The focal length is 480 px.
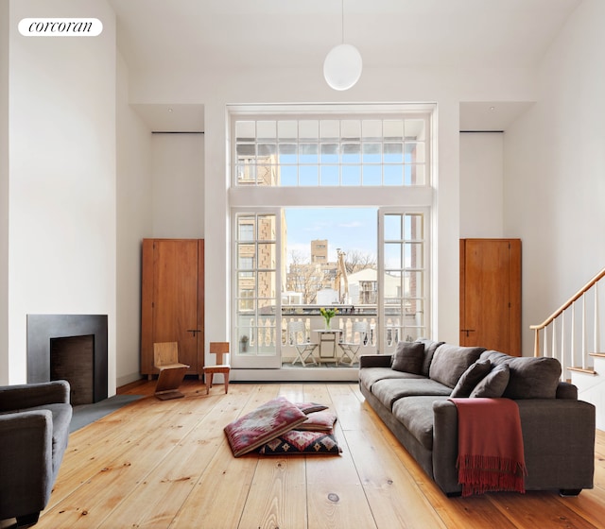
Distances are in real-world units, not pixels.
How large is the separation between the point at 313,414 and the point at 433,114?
191 inches

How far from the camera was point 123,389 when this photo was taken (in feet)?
21.9

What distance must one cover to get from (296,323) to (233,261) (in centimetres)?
214

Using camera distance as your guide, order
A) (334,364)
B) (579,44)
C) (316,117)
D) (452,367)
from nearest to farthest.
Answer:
(452,367) < (579,44) < (316,117) < (334,364)

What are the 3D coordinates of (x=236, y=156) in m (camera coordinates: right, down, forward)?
(-1.02, -1.68, 7.49)

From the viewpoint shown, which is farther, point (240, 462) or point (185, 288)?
point (185, 288)

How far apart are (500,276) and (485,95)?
2.71m

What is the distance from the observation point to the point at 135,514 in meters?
2.79

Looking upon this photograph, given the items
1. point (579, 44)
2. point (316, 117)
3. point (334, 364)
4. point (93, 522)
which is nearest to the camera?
point (93, 522)

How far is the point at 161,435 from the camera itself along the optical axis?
4414mm

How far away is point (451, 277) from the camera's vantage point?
702 cm

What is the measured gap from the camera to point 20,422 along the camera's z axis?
2602mm

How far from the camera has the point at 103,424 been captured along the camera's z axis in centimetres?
481

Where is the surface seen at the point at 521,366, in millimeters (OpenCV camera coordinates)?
(1489, 691, 3279)

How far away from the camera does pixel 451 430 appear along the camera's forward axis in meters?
3.04

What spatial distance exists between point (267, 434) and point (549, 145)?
563 centimetres

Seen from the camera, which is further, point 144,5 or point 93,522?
point 144,5

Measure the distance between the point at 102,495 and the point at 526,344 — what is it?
6.36 meters

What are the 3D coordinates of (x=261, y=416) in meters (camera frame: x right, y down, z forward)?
(-0.38, 1.42, 4.50)

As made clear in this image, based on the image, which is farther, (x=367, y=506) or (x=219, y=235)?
(x=219, y=235)

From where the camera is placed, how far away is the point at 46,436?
2.65m

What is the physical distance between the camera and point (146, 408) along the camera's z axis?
5.52 meters

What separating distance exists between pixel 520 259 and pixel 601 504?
510 cm
